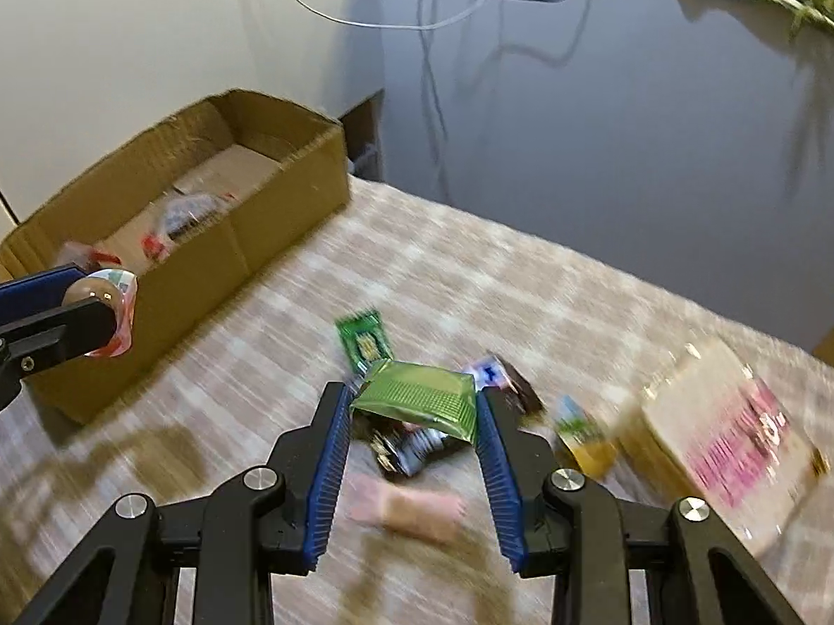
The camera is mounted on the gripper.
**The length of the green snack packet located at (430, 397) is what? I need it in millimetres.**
Roughly 32 mm at its longest.

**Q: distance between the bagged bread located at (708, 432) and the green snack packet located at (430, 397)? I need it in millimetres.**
Somewhere around 141 mm.

